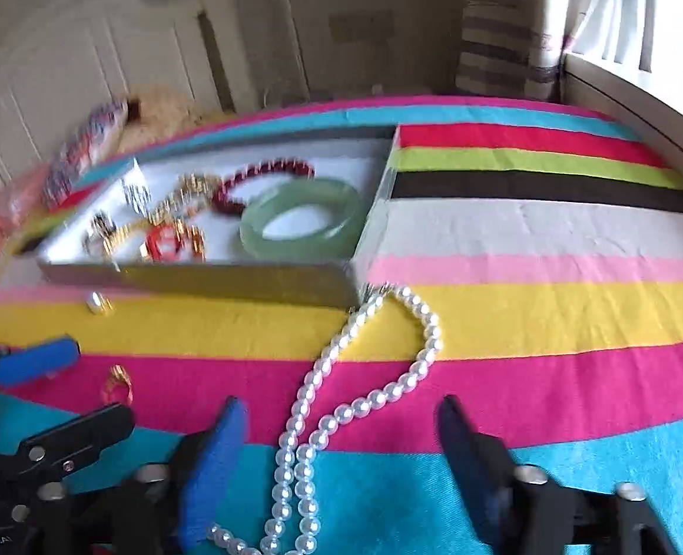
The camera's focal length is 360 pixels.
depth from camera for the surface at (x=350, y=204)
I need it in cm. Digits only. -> 21.5
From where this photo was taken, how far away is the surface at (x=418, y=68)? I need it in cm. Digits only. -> 94.9
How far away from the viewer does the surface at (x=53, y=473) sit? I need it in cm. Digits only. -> 8.5
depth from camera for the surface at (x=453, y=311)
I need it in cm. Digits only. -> 17.4
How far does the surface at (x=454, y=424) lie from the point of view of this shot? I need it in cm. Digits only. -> 10.1
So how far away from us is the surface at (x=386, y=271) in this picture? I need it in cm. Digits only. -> 20.1
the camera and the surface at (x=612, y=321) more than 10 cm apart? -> Yes.
